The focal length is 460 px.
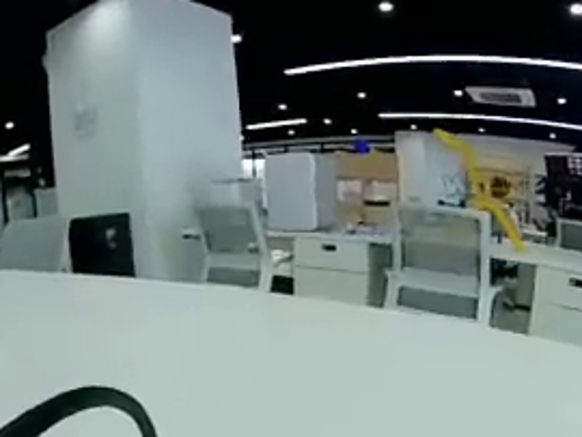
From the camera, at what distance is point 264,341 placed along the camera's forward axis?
57.8 centimetres

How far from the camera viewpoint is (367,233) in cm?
232.3

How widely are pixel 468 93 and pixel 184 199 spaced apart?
4.417 metres

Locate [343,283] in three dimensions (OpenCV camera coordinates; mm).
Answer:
(258, 304, 2205)

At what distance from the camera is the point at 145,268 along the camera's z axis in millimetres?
2809

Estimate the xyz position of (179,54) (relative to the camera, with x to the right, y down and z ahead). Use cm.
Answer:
(-69.1, -119.5, 303.3)

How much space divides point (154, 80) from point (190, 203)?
88.1 centimetres

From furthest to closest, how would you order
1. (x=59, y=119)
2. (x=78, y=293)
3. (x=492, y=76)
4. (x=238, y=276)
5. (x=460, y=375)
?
1. (x=492, y=76)
2. (x=59, y=119)
3. (x=238, y=276)
4. (x=78, y=293)
5. (x=460, y=375)

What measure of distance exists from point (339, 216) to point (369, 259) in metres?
0.464

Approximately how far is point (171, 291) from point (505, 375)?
2.129 feet

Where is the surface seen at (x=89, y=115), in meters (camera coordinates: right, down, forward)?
(-1.348, -0.807, 2.976)

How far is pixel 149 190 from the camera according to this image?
2776 mm

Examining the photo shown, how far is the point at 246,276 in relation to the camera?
2512mm

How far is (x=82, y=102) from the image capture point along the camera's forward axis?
9.863 ft

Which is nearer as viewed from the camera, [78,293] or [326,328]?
[326,328]

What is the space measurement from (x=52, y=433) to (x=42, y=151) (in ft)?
16.893

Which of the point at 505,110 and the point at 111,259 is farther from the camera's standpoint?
the point at 505,110

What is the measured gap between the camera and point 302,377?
0.454 meters

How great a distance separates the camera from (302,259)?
2289 mm

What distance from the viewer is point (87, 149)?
301.3 centimetres

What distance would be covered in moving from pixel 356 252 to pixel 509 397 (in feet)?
5.764

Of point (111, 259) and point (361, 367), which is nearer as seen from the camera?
point (361, 367)

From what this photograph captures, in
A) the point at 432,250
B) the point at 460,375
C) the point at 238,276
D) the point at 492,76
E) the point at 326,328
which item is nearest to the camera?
the point at 460,375
